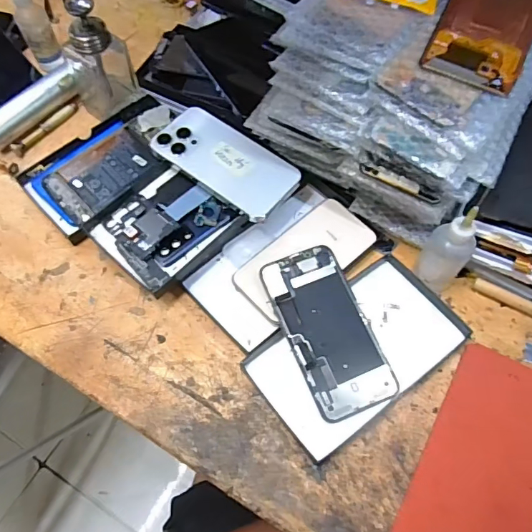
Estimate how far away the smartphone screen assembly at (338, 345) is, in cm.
39.2
